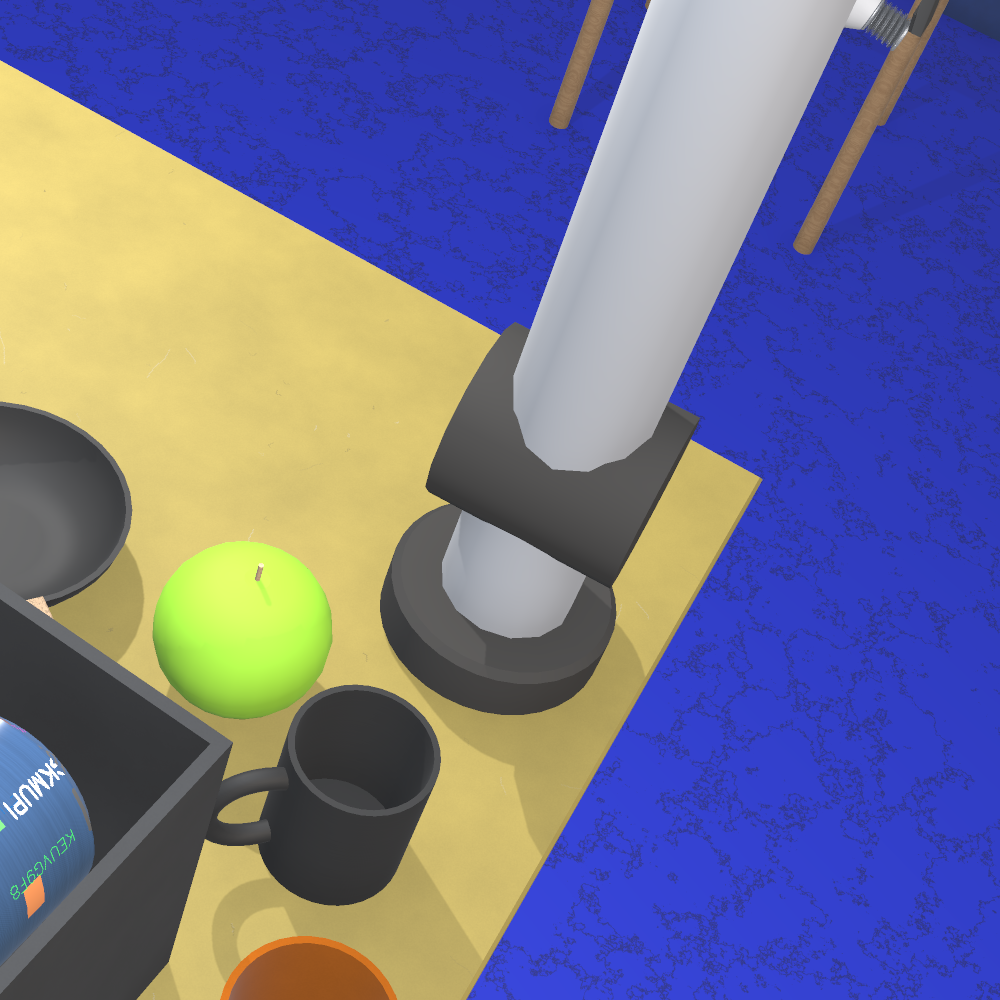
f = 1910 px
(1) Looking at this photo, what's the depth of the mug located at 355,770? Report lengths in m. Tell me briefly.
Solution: Somewhere near 0.895 m.
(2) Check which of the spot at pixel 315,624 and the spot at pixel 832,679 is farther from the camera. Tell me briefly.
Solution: The spot at pixel 832,679 is farther.
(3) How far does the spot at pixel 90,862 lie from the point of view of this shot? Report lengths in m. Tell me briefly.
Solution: It's 0.714 m away.
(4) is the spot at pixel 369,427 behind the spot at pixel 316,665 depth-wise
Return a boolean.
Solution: True
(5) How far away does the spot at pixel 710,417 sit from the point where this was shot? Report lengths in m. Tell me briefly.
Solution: Depth: 2.329 m.
